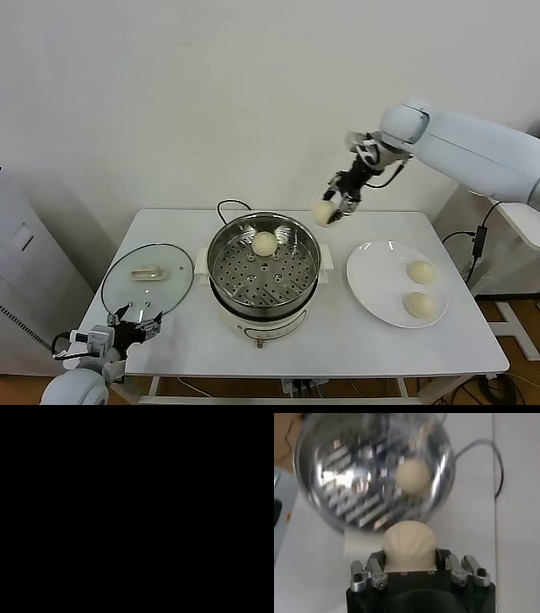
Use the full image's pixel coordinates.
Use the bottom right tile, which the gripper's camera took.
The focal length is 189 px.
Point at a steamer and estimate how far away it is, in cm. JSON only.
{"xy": [374, 471], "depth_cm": 41.2}
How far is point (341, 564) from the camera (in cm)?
49.0
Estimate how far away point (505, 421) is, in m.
0.699
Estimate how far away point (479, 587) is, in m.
0.146
